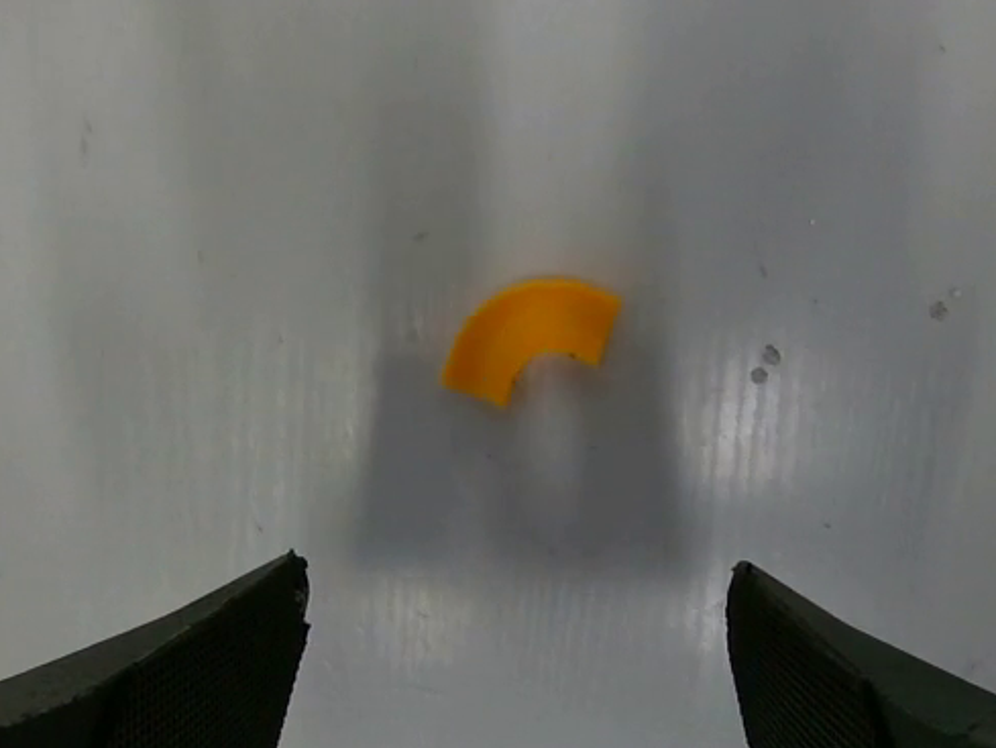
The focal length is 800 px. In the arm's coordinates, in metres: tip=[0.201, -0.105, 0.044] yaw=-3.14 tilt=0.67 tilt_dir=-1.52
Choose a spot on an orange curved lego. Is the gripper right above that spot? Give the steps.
Orange curved lego: pixel (536, 316)
Where the gripper would land: (529, 521)
Gap right in the picture: about 0.002 m
Gap up in the picture: about 0.048 m
Picture right, in the arm's axes = (cos(yaw), sin(yaw)) = (cos(-3.14), sin(-3.14)) = (-1.000, -0.002)
Picture up, in the arm's axes = (-sin(yaw), cos(yaw)) = (0.002, -1.000)
Move = gap right * picture right + gap up * picture up = 0.002 * (-1.000, -0.002) + 0.048 * (0.002, -1.000) = (-0.002, -0.048) m
New position = tip + move = (0.201, -0.105) + (-0.002, -0.048) = (0.199, -0.153) m
Length of the move = sqrt((-0.002)^2 + (-0.048)^2) = 0.048 m
Lined up (within 0.02 m)? 0.048 >= 0.02, so no
